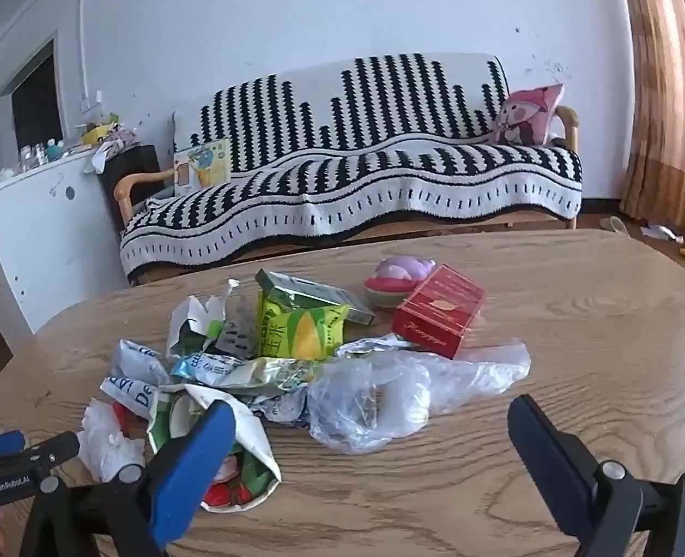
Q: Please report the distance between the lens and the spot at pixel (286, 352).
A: Roughly 228 millimetres
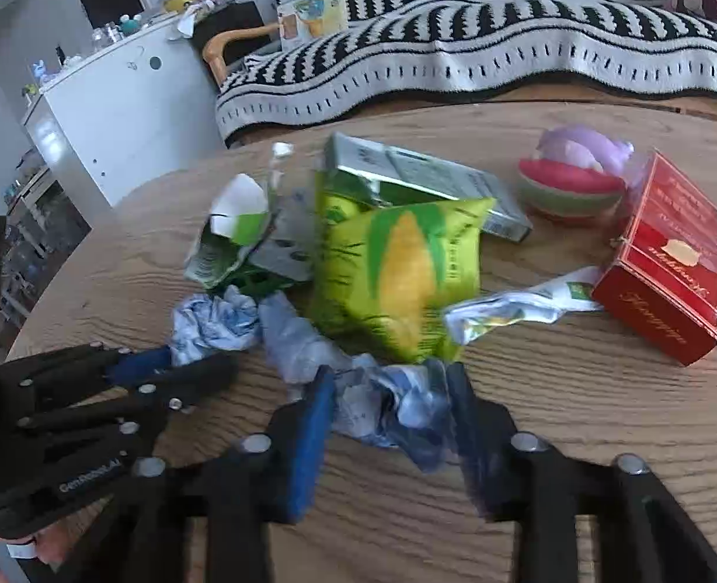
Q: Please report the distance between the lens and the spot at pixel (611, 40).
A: Roughly 462 millimetres
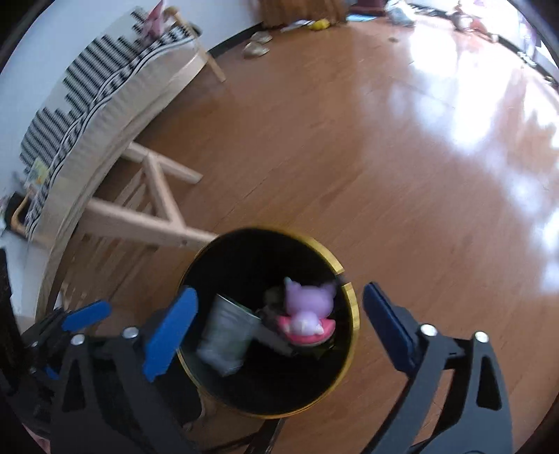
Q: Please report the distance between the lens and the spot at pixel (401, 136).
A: Roughly 568 millimetres
